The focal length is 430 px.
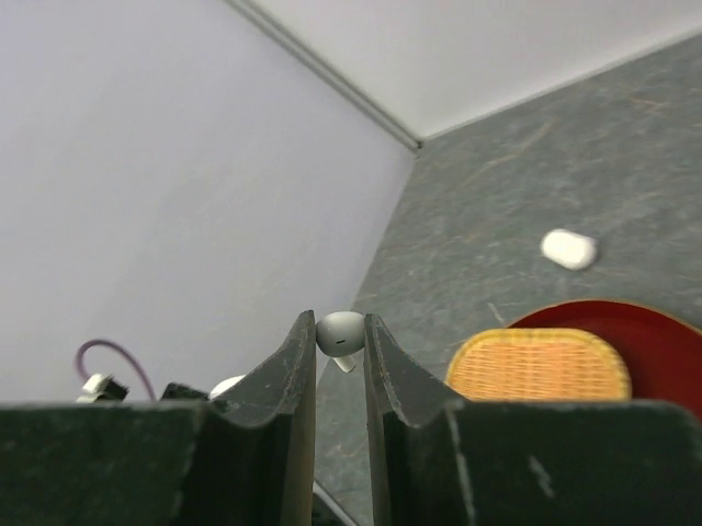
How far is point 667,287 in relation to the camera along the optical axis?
399 millimetres

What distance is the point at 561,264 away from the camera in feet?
1.622

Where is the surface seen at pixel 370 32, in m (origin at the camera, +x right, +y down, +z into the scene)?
(0.039, -0.424, 0.780)

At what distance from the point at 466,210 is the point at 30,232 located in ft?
2.303

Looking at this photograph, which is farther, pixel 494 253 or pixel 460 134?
pixel 460 134

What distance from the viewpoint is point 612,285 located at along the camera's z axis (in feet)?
1.452

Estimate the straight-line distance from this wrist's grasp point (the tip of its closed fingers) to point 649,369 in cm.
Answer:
35.7

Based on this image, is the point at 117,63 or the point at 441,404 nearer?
the point at 441,404

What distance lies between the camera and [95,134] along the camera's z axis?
717mm

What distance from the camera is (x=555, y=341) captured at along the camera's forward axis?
1.415 feet

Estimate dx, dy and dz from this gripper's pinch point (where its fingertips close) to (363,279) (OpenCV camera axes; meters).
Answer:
(0.032, 0.012, 0.728)

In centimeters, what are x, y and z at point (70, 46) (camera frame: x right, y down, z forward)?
(-46.0, -35.9, 70.1)

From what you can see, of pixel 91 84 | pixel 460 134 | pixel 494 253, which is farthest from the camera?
pixel 460 134

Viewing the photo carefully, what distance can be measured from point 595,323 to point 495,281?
0.529 feet

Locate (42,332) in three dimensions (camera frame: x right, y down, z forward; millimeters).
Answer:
(-492, 110, 681)

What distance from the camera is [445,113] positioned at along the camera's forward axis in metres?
0.885

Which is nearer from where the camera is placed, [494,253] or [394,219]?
[494,253]

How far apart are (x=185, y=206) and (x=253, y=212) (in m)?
0.128

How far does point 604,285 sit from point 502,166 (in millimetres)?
300

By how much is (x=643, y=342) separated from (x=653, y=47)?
41.0cm

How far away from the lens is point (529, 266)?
0.544 meters

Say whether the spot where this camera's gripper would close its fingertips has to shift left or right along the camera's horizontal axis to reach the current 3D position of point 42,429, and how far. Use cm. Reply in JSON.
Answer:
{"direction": "left", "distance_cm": 2.2}

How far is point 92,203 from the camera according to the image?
2.342ft

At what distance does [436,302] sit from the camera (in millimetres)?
658

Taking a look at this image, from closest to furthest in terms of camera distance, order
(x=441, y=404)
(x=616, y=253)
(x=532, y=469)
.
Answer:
(x=532, y=469)
(x=441, y=404)
(x=616, y=253)

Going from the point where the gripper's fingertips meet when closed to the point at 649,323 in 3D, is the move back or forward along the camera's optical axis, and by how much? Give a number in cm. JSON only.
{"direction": "forward", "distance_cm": 23.8}

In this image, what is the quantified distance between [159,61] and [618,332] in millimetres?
819
